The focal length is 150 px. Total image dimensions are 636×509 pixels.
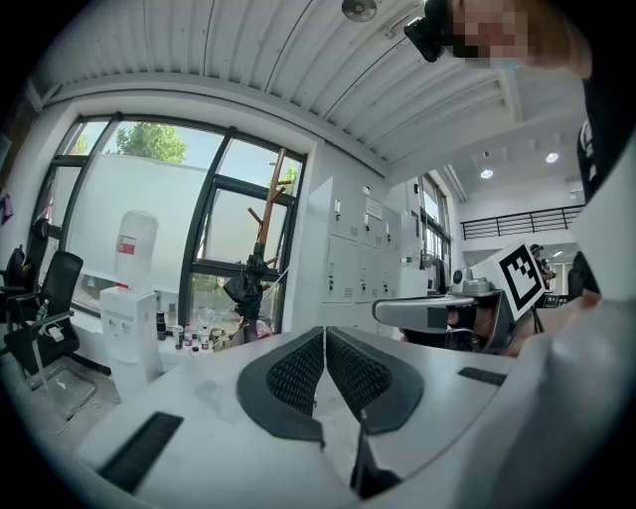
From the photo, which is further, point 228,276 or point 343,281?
point 228,276

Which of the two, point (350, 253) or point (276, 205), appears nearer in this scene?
point (350, 253)

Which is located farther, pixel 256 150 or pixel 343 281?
pixel 256 150

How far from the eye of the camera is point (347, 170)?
1.722 m

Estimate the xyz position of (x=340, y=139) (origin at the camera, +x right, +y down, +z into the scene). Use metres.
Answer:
(0.249, -1.375, 1.546)

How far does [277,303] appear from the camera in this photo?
1403 mm

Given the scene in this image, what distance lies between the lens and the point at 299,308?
43.80 inches

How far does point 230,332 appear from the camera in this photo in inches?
46.43

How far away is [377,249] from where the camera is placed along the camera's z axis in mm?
1210

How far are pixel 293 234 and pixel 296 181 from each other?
669 mm

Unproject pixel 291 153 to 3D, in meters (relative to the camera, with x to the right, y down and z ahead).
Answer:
(-0.350, -1.252, 1.656)

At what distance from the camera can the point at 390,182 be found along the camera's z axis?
209.0cm

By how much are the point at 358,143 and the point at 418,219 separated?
6.363 ft

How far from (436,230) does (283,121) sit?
5.065m

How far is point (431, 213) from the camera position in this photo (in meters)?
4.030

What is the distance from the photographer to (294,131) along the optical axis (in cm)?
135.3

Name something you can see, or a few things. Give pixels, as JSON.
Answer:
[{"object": "white ribbed ceiling", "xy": [279, 71]}]

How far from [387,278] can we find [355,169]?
144.7 cm
